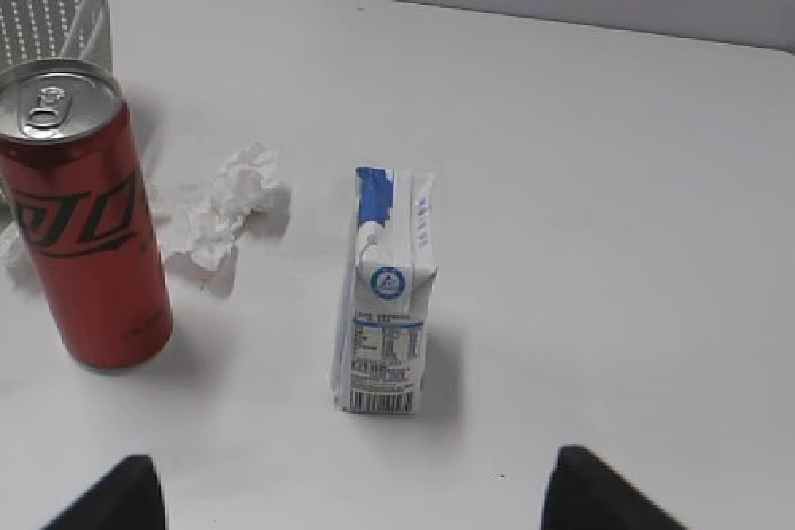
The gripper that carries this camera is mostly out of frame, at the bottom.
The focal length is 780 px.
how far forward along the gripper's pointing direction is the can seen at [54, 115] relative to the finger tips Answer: roughly 21.1 cm
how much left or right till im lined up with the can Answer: 11.1 cm to the left
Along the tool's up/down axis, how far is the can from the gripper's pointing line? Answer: 3.2 cm up
